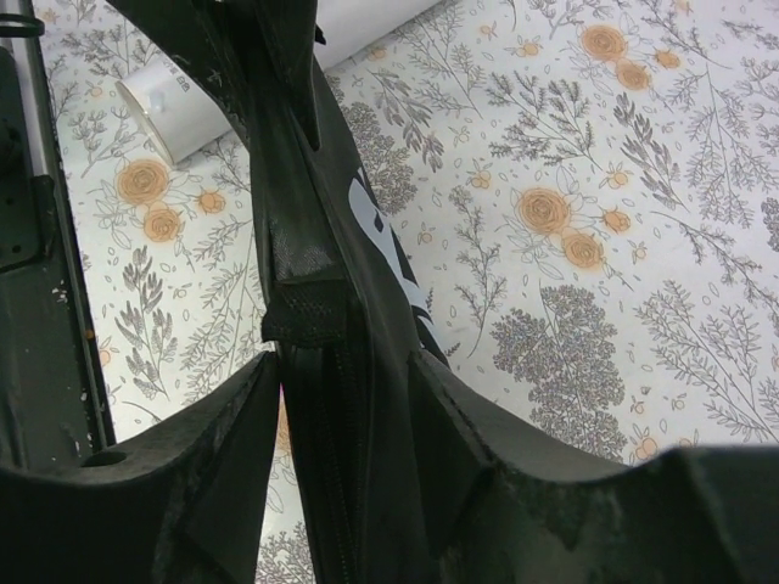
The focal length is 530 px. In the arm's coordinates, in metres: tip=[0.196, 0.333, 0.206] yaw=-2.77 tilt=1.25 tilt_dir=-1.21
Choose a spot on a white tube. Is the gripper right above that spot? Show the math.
White tube: at (178, 114)
Spot straight below the gripper: (343, 362)
Gap right in the image ≈ -0.109 m
Gap up in the image ≈ 0.207 m
Image right, in the arm's axes = (cos(yaw), sin(yaw)) = (cos(-2.77), sin(-2.77)) = (-0.932, -0.363)
Image up, in the arm's axes = (-sin(yaw), cos(yaw)) = (0.363, -0.932)
Move = gap right × image right + gap up × image up = -0.109 × (-0.932, -0.363) + 0.207 × (0.363, -0.932) = (0.177, -0.153) m
Goal = tip + move = (0.196, 0.333) + (0.177, -0.153) = (0.373, 0.180) m
Distance to move = √(0.177² + (-0.153)²) = 0.234 m
Lined up (within 0.02 m)? 0.234 ≥ 0.02, so no
